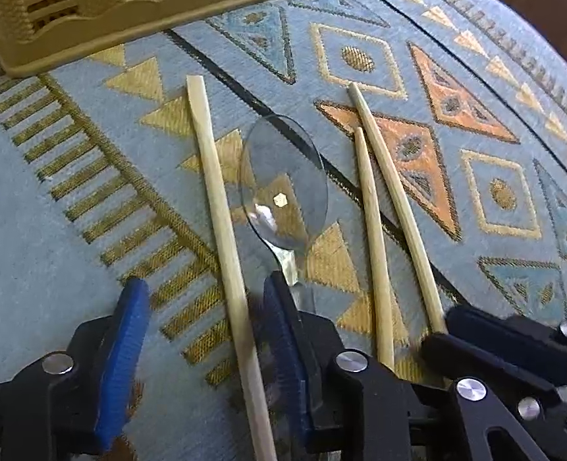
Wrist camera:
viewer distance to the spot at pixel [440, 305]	15.1 centimetres
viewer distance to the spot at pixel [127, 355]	9.3 centimetres
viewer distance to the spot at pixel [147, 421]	11.3 centimetres
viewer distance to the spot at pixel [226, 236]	13.9 centimetres
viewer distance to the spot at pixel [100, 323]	9.6 centimetres
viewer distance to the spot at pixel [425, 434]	7.8 centimetres
